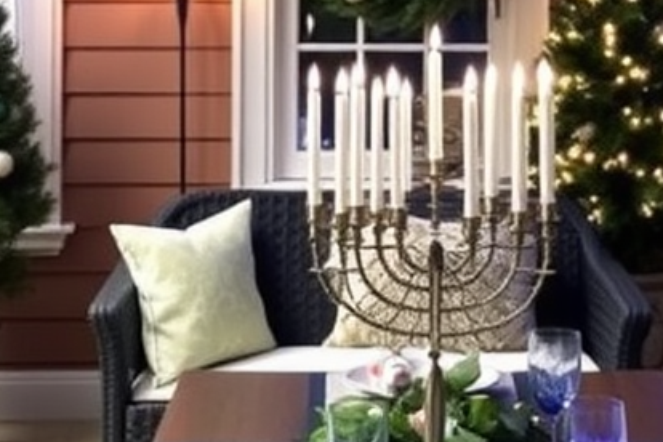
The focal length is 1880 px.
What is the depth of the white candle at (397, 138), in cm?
271.3
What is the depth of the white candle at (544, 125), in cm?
269.6
